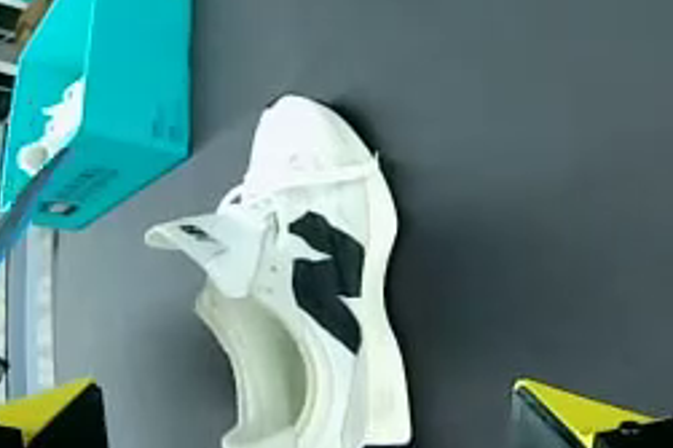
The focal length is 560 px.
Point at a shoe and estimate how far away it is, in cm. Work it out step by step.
Location: (296, 250)
Edge pixels: (205, 322), (389, 254)
Apparent size = √((389 - 205)² + (322 - 254)²) = 196 px
True size ≈ 13.8 cm
Distance from the camera = focal length · true size / apparent size = 560 · 13.8 / 196 = 39.4 cm
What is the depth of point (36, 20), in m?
3.54
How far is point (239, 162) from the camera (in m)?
0.57
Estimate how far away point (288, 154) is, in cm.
41.3
